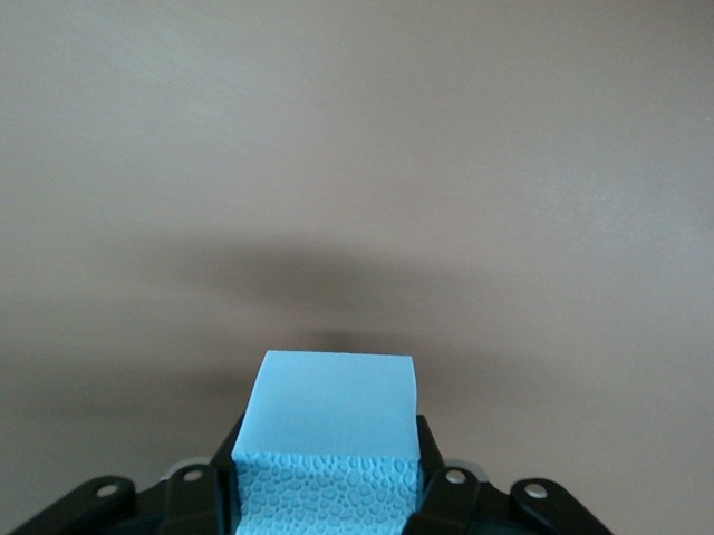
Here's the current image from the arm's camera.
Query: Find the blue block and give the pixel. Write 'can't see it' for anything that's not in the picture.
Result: (329, 429)
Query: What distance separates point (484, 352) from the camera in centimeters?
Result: 28.1 cm
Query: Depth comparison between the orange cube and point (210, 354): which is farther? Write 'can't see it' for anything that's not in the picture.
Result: can't see it
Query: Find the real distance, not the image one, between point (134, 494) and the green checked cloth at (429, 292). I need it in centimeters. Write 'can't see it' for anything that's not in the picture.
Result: can't see it
